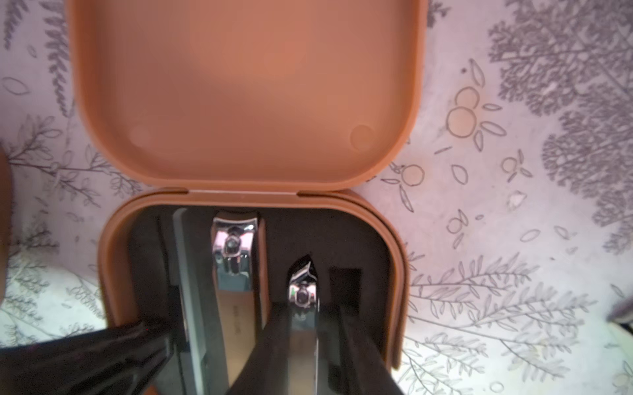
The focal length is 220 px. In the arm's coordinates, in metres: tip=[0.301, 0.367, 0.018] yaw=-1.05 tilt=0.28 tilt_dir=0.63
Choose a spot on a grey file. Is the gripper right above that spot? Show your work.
Grey file: pixel (185, 274)
Spot straight below the gripper: (314, 321)
Gap right in the image ≈ -0.053 m
Gap up in the image ≈ 0.020 m
Image right, in the arm's axes = (cos(yaw), sin(yaw)) = (cos(-1.05), sin(-1.05)) = (0.498, -0.867)
Image up, in the arm's axes = (-sin(yaw), cos(yaw)) = (0.867, 0.498)
Move = gap right × image right + gap up × image up = -0.053 × (0.498, -0.867) + 0.020 × (0.867, 0.498) = (-0.009, 0.056) m
Goal = tip + move = (0.301, 0.367) + (-0.009, 0.056) = (0.292, 0.423) m
Length of the move = √((-0.009)² + 0.056²) = 0.057 m
Lined up (within 0.02 m)? 0.057 ≥ 0.02, so no
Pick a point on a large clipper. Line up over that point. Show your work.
Large clipper: pixel (236, 260)
Spot straight below the gripper: (314, 321)
Gap right in the image ≈ -0.029 m
Gap up in the image ≈ 0.029 m
Image right, in the arm's axes = (cos(yaw), sin(yaw)) = (cos(-1.05), sin(-1.05)) = (0.498, -0.867)
Image up, in the arm's axes = (-sin(yaw), cos(yaw)) = (0.867, 0.498)
Move = gap right × image right + gap up × image up = -0.029 × (0.498, -0.867) + 0.029 × (0.867, 0.498) = (0.011, 0.040) m
Goal = tip + move = (0.301, 0.367) + (0.011, 0.040) = (0.312, 0.407) m
Length of the move = √(0.011² + 0.040²) = 0.041 m
Lined up to begin with (within 0.02 m)? 0.041 ≥ 0.02, so no
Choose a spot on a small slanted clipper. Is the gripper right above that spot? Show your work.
Small slanted clipper: pixel (303, 284)
Spot straight below the gripper: (314, 321)
Gap right in the image ≈ -0.004 m
Gap up in the image ≈ 0.019 m
Image right, in the arm's axes = (cos(yaw), sin(yaw)) = (cos(-1.05), sin(-1.05)) = (0.498, -0.867)
Image up, in the arm's axes = (-sin(yaw), cos(yaw)) = (0.867, 0.498)
Move = gap right × image right + gap up × image up = -0.004 × (0.498, -0.867) + 0.019 × (0.867, 0.498) = (0.014, 0.013) m
Goal = tip + move = (0.301, 0.367) + (0.014, 0.013) = (0.315, 0.380) m
Length of the move = √(0.014² + 0.013²) = 0.019 m
Lined up (within 0.02 m)? 0.019 < 0.02, so yes
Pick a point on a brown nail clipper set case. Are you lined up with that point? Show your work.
Brown nail clipper set case: pixel (253, 206)
Spot straight below the gripper: (314, 321)
Gap right in the image ≈ -0.023 m
Gap up in the image ≈ 0.048 m
Image right, in the arm's axes = (cos(yaw), sin(yaw)) = (cos(-1.05), sin(-1.05)) = (0.498, -0.867)
Image up, in the arm's axes = (-sin(yaw), cos(yaw)) = (0.867, 0.498)
Move = gap right × image right + gap up × image up = -0.023 × (0.498, -0.867) + 0.048 × (0.867, 0.498) = (0.030, 0.044) m
Goal = tip + move = (0.301, 0.367) + (0.030, 0.044) = (0.331, 0.411) m
Length of the move = √(0.030² + 0.044²) = 0.053 m
Lined up (within 0.02 m)? 0.053 ≥ 0.02, so no
